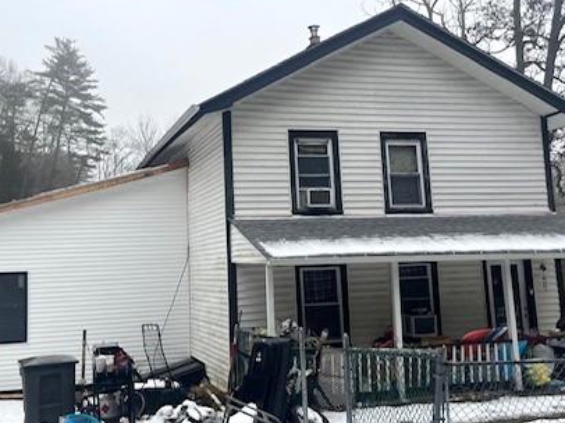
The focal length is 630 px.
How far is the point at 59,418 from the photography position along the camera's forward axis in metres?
8.39

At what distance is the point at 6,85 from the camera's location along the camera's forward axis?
3665 centimetres

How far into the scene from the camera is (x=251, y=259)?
31.0 ft

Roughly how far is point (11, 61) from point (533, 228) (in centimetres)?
3788

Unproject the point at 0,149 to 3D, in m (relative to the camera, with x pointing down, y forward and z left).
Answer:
(-3.44, 33.52, 15.74)

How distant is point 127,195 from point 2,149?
24.9m

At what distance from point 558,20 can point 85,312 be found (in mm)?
17533

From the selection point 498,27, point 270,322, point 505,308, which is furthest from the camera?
point 498,27

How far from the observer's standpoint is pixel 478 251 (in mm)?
10008

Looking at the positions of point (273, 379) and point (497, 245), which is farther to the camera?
point (497, 245)

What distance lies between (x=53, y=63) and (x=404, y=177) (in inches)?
1281

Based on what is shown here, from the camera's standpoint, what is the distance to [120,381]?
8670 mm

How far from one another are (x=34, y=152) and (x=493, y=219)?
30.4 meters

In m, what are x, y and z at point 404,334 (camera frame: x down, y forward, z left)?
(2.20, 11.66, -2.16)

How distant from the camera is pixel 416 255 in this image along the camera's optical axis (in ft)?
31.5

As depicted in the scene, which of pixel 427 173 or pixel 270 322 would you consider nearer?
pixel 270 322

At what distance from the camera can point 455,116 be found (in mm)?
12166

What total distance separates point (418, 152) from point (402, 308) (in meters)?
2.87

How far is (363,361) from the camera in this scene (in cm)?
1017

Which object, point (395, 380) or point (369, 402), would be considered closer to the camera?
point (369, 402)

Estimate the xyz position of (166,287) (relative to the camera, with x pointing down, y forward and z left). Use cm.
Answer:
(151, 1242, 233)

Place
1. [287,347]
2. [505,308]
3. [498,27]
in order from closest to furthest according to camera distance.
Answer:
[287,347], [505,308], [498,27]

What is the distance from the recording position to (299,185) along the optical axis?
11069 mm
